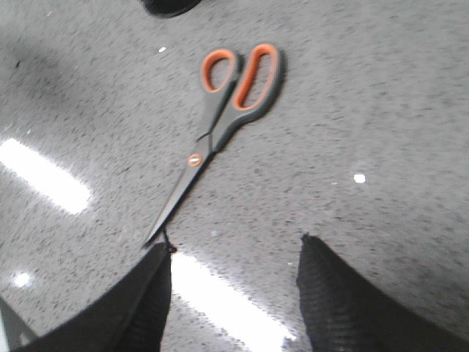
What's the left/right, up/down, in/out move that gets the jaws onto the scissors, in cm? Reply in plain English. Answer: The move that takes the tool tip to the scissors, in its own frame, is 0.6 centimeters left, 1.1 centimeters up and 18.7 centimeters forward.
